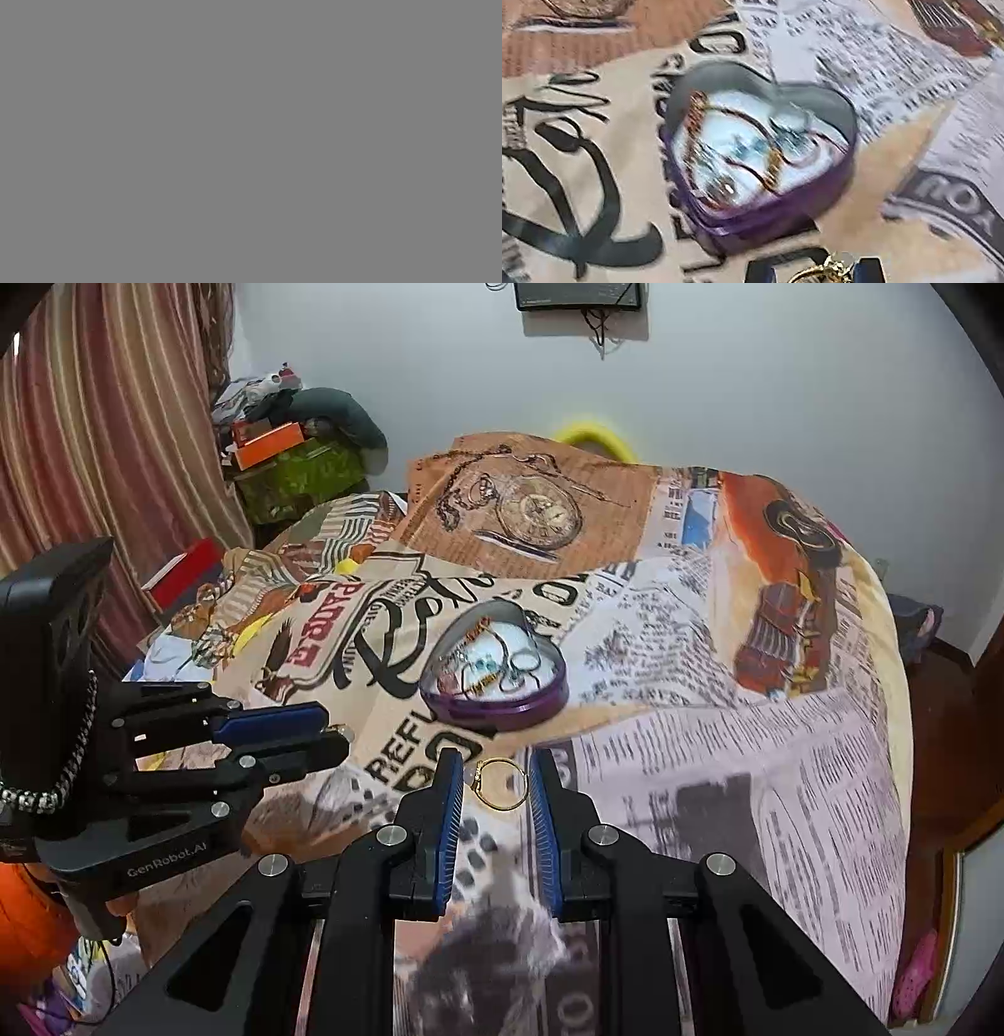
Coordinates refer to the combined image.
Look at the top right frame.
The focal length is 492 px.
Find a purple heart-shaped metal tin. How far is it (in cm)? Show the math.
Location: (764, 148)
Endpoints: (660, 136), (842, 194)
Apparent span = √((842 - 660)² + (194 - 136)²) = 191 px
Real span ≈ 9.6 cm
Depth = focal length × real span / apparent span = 492 × 9.6 / 191 = 24.7 cm
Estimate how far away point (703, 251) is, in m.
0.229
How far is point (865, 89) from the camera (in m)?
0.310
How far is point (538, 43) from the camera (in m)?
0.389
